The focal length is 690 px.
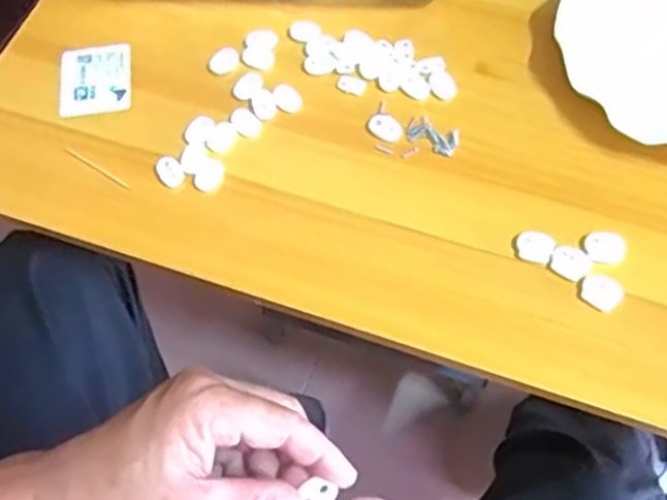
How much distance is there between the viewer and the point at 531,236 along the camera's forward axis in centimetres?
43.3

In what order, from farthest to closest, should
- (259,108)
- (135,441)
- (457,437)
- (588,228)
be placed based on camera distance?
(457,437) > (259,108) > (588,228) > (135,441)

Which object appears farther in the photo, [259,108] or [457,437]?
[457,437]

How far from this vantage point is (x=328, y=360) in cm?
91.1

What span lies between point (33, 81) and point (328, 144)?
0.729 ft

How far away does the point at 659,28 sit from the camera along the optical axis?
0.497m

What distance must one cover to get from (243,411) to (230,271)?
0.472 feet

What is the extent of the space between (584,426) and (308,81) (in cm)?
36.6

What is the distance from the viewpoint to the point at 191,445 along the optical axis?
0.309m

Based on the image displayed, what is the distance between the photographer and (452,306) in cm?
42.8

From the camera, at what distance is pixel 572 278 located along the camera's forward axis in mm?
421

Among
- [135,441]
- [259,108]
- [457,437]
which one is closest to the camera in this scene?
[135,441]

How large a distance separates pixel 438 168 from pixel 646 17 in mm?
196

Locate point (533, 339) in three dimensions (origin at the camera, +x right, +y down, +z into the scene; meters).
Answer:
(0.119, 0.053, 0.413)

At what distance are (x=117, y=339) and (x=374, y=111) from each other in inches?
9.99

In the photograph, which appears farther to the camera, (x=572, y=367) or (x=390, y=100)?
(x=390, y=100)

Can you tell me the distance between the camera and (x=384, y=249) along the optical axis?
17.18 inches

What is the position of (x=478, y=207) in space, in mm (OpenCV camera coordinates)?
(93, -27, 445)

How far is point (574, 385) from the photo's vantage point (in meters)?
0.398

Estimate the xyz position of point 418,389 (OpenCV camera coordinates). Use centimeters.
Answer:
(10.9, 17.8, 88.5)

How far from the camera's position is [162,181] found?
46.0cm

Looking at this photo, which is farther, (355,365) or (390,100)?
(355,365)
